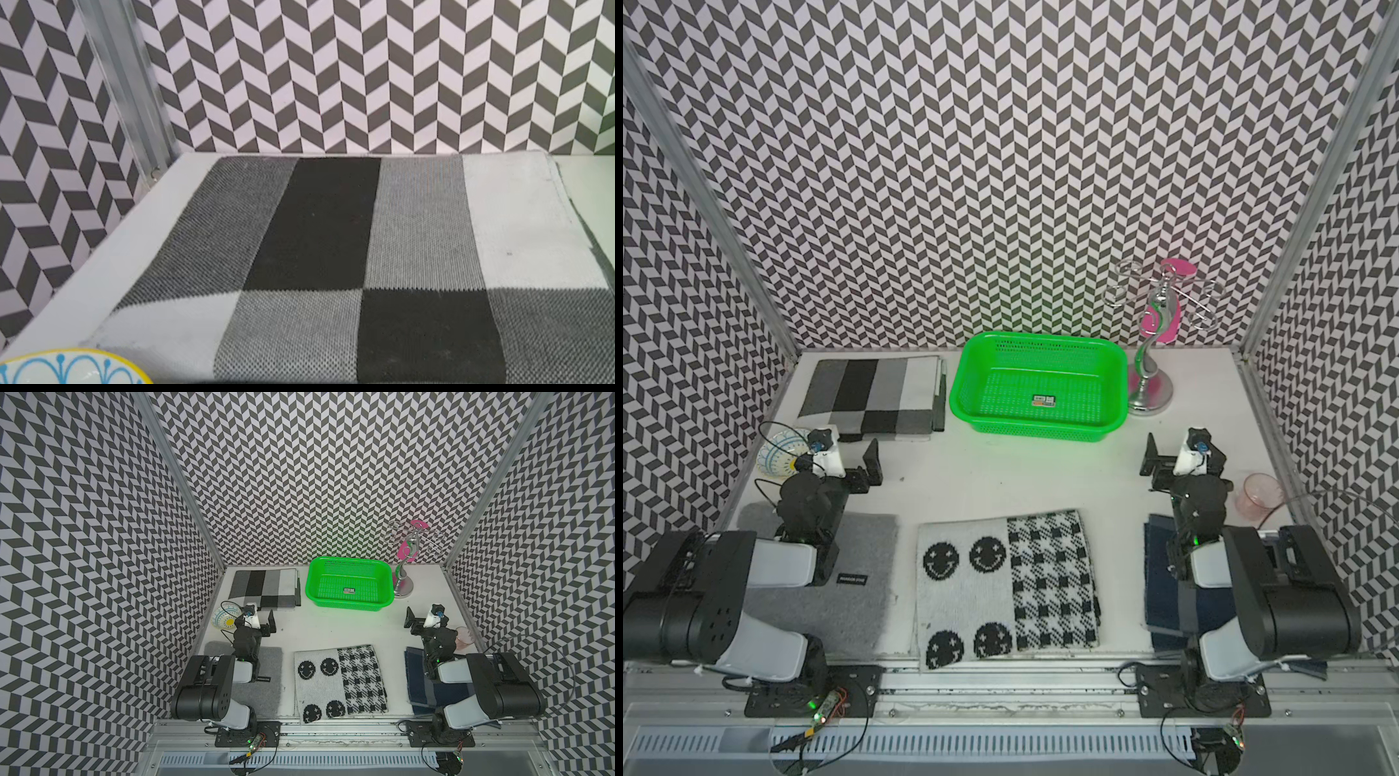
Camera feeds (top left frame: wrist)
point (x=522, y=348) distance from lens ... 230 millimeters
dist point (x=604, y=126) to the folded scarf at (x=378, y=277) ... 321 millimeters
camera range to point (x=229, y=215) ... 387 millimeters
depth at the folded scarf at (x=378, y=277) ... 303 millimeters
measured distance point (x=189, y=47) to point (x=229, y=215) ... 193 millimeters
point (x=532, y=199) to point (x=605, y=79) dist ... 173 millimeters
measured depth of point (x=189, y=47) ... 478 millimeters
